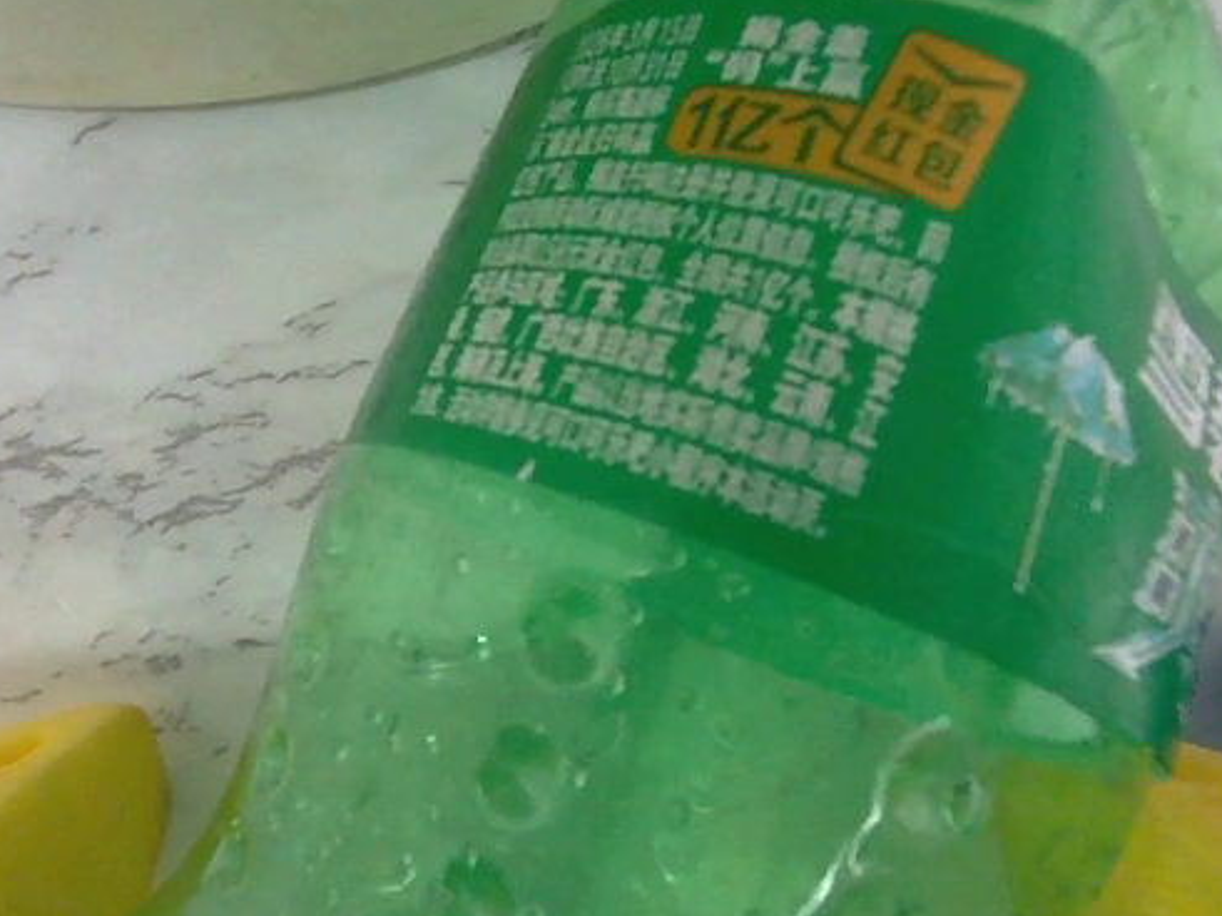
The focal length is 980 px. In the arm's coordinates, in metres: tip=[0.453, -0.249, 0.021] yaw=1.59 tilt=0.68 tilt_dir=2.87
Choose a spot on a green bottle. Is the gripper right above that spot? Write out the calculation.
Green bottle: at (727, 700)
Spot straight below the gripper: (581, 762)
Error right in the picture: about -0.002 m
Error up in the picture: about 0.010 m
Picture right, in the arm's axes = (cos(yaw), sin(yaw)) = (cos(1.59), sin(1.59)) = (-0.019, 1.000)
Picture up, in the arm's axes = (-sin(yaw), cos(yaw)) = (-1.000, -0.019)
Move = error right * picture right + error up * picture up = -0.002 * (-0.019, 1.000) + 0.010 * (-1.000, -0.019) = (-0.010, -0.002) m
Target = tip + move = (0.453, -0.249) + (-0.010, -0.002) = (0.443, -0.251) m
Distance to move = sqrt((-0.010)^2 + (-0.002)^2) = 0.010 m
Lined up (within 0.02 m)? 0.010 < 0.02, so yes
